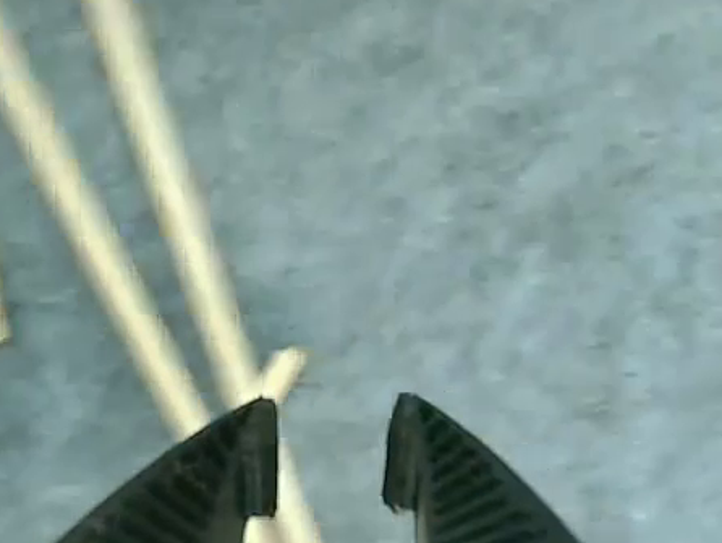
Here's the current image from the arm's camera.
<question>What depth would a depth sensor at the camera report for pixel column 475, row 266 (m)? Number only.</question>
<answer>0.154</answer>
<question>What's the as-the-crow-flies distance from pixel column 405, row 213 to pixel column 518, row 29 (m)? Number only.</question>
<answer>0.043</answer>
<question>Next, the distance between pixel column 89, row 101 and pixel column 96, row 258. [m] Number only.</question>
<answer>0.033</answer>
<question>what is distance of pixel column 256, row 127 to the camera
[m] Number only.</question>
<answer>0.151</answer>
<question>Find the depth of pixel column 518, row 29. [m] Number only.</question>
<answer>0.150</answer>
